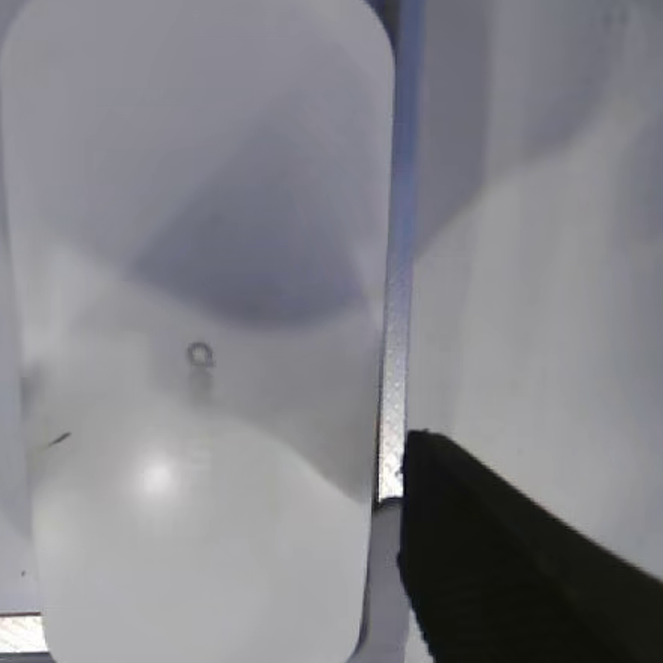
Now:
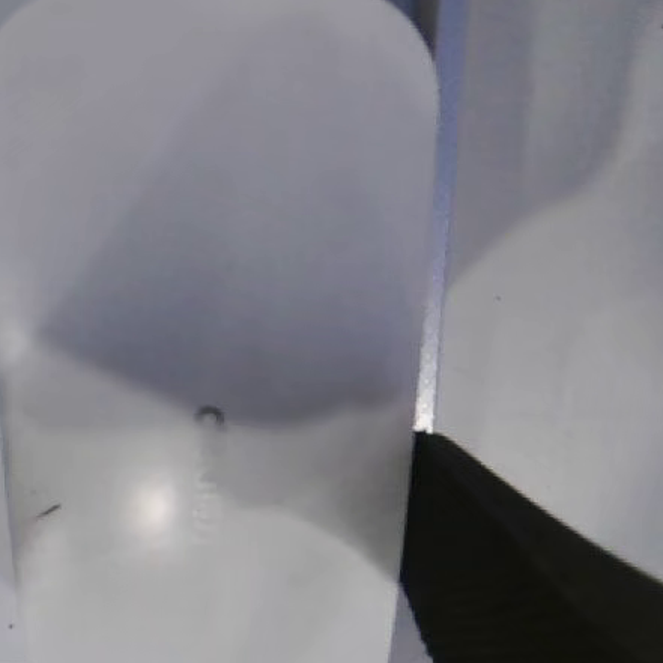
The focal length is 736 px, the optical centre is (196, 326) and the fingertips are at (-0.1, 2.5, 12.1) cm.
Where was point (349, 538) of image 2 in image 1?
[325, 468]
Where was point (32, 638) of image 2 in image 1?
[44, 574]
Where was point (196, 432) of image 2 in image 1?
[187, 368]
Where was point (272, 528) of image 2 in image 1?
[257, 459]
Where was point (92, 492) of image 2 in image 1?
[97, 424]
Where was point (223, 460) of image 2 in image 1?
[212, 394]
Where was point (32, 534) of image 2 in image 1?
[45, 462]
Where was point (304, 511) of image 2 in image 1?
[285, 437]
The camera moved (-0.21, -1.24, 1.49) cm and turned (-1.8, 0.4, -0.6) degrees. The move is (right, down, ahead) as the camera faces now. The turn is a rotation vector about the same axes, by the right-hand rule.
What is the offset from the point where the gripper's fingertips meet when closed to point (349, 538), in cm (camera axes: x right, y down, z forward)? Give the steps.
Same point in image 1: (325, 468)
Lens distortion: small
Corrected for the turn = (325, 468) rotated by (1.8, -0.4, 0.6) degrees = (318, 445)
Parallax in y = 445 - 538 = -93 px
Pixels from centre = 445 - 326 = 119 px
Depth = (focal length * move down - pixels from centre * move ahead) / parallax = (736 * (-1.24) - 119 * 1.49) / (-93) = (-912.64 - 177.31) / (-93) = -1089.95 / (-93) = 11.7 cm
Right of the camera = (x - centre x) * depth / focal length = (349 - 196) * 11.7 / 736 = 2.4 cm
Down from the camera = (y - centre y) * depth / focal length = (538 - 326) * 11.7 / 736 = 3.4 cm
From the fingertips = (right, down, depth) - fingertips = (2.4, 3.4, 11.7) - (-0.1, 2.5, 12.1) = (2.5, 0.9, -0.4) cm
Is that point where the fingertips would close? maybe
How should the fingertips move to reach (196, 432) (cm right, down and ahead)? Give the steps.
Same point in image 1: (187, 368)
Lens distortion: small
Corrected for the turn = (187, 368) rotated by (1.8, -0.4, 0.6) degrees = (182, 345)
Parallax in y = 345 - 432 = -87 px
Pixels from centre = 345 - 326 = 19 px
Depth = (focal length * move down - pixels from centre * move ahead) / parallax = (736 * (-1.24) - 19 * 1.49) / (-87) = (-912.64 - 28.31) / (-87) = -940.95 / (-87) = 10.8 cm
Right of the camera = (x - centre x) * depth / focal length = (196 - 196) * 10.8 / 736 = 0.0 cm
Down from the camera = (y - centre y) * depth / focal length = (432 - 326) * 10.8 / 736 = 1.6 cm
From the fingertips = (right, down, depth) - fingertips = (0.0, 1.6, 10.8) - (-0.1, 2.5, 12.1) = (0.1, -0.9, -1.3) cm
Is that point where the fingertips would close? maybe
